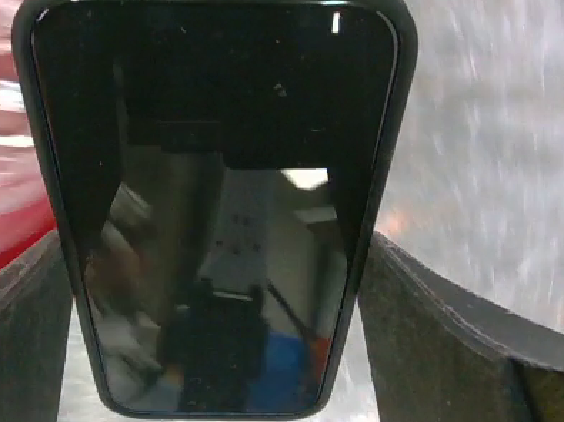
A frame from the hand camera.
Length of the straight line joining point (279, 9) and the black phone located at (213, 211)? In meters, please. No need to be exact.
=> Around 0.05 m, point to point.
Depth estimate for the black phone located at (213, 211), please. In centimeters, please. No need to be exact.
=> Roughly 13 cm.
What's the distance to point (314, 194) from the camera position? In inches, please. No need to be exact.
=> Close to 5 in.
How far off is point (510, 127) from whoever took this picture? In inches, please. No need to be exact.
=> The depth is 12 in.
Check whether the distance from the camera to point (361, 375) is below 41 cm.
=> Yes
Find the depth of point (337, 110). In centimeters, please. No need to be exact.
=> Roughly 11 cm.
